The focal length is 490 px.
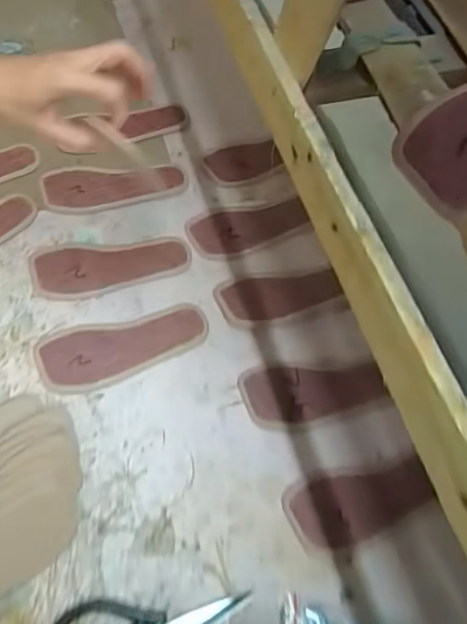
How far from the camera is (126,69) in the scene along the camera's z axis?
0.363m

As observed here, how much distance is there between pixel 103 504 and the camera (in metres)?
0.535

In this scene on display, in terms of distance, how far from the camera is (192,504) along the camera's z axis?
0.553 metres

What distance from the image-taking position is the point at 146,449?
556 millimetres

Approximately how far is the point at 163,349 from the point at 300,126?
340 millimetres

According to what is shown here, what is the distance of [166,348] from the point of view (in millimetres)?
581

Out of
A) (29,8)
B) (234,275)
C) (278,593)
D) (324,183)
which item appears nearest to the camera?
(324,183)

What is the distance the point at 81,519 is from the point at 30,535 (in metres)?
0.055

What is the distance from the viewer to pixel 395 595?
563 millimetres

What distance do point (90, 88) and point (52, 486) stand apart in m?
0.365

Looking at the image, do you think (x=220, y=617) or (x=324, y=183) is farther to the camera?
(x=220, y=617)

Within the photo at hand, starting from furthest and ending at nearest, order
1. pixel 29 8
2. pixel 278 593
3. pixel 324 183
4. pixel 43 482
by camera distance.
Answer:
pixel 29 8
pixel 278 593
pixel 43 482
pixel 324 183

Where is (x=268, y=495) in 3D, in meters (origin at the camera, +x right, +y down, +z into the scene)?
(0.027, 0.173, 0.565)

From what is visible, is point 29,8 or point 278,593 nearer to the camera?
point 278,593

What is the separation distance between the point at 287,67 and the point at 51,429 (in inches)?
16.01

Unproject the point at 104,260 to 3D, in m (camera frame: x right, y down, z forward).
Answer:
(-0.163, -0.068, 0.600)

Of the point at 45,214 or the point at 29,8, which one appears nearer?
the point at 45,214

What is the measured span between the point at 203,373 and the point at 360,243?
1.109 feet

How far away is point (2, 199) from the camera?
0.586 meters

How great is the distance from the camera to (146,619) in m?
0.513

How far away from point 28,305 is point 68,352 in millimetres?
76

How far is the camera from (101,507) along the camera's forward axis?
1.751 ft

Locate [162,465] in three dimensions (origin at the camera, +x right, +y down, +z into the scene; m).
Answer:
(-0.080, 0.150, 0.557)
